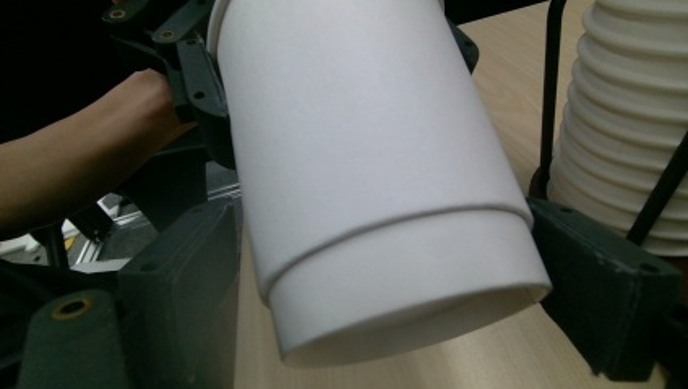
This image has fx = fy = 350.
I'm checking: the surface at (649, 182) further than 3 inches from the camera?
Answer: Yes.
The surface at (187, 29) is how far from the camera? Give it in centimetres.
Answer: About 10.1 centimetres.
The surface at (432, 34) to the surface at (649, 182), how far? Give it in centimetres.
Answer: About 14.6 centimetres.
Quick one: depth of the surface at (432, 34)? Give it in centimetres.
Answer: About 6.9 centimetres.
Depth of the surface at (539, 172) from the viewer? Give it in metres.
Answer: About 0.233 metres.
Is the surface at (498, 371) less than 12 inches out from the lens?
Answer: Yes.
